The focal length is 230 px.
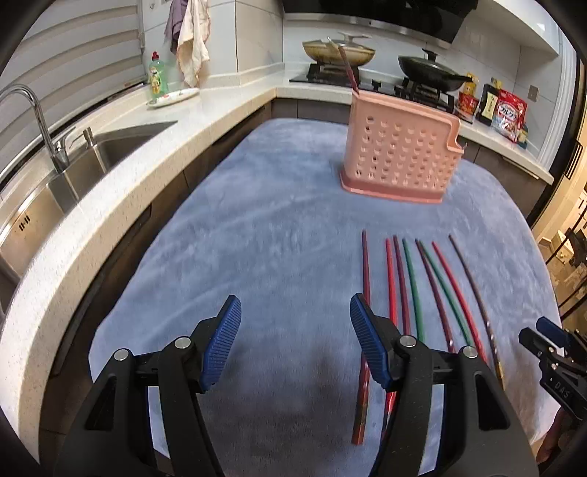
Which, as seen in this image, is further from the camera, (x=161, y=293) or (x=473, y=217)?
(x=473, y=217)

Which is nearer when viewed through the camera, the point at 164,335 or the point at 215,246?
the point at 164,335

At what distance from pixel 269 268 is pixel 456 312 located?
0.724 ft

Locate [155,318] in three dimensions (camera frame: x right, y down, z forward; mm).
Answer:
(-141, 81, 187)

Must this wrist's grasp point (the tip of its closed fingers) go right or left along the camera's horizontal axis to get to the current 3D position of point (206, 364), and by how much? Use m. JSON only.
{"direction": "left", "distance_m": 0.031}

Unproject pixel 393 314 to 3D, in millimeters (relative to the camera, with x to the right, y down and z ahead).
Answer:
(99, 76, 201)

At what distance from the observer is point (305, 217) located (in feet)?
0.945

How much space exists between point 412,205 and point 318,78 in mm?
726

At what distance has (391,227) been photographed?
0.933 feet

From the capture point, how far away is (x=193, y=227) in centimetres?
27.1

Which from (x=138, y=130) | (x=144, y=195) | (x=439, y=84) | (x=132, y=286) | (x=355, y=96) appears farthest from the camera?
(x=439, y=84)

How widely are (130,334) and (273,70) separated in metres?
1.171

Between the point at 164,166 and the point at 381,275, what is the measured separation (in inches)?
13.20

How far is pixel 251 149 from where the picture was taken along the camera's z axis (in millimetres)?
412

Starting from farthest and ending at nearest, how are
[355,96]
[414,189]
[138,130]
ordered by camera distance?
[138,130] > [414,189] > [355,96]

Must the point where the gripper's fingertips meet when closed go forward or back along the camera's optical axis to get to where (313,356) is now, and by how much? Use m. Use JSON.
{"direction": "forward", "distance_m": 0.047}

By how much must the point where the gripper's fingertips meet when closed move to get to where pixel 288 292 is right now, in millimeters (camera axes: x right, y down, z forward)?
(-6, 19, 88)

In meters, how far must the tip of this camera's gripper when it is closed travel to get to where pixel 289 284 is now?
0.095

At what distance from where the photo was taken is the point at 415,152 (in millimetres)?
264

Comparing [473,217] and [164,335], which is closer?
[164,335]

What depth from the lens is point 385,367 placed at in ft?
0.215

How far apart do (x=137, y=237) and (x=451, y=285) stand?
1.390ft

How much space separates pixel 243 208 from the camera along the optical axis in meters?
0.297

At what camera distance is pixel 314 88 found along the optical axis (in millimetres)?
631

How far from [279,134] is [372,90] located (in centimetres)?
48.1

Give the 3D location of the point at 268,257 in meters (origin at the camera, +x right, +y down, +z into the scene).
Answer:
(-0.028, 0.021, 0.246)

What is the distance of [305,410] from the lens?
0.146 m
